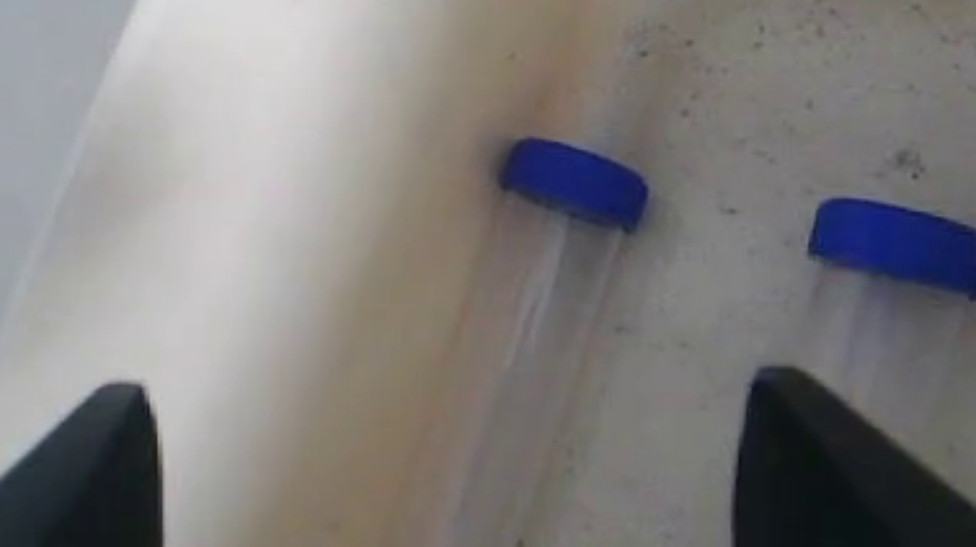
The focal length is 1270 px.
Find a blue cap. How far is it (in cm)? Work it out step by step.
Pixel: (861, 233)
Edges: (894, 276), (909, 211)
Size in the image = √((909 - 894)² + (276 - 211)²) = 67 px
Real size ≈ 1.3 cm
Depth = focal length · real size / size in the image = 1270 · 1.3 / 67 = 24.6 cm
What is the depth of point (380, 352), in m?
0.281
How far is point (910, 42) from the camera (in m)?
0.288
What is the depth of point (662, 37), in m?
0.314
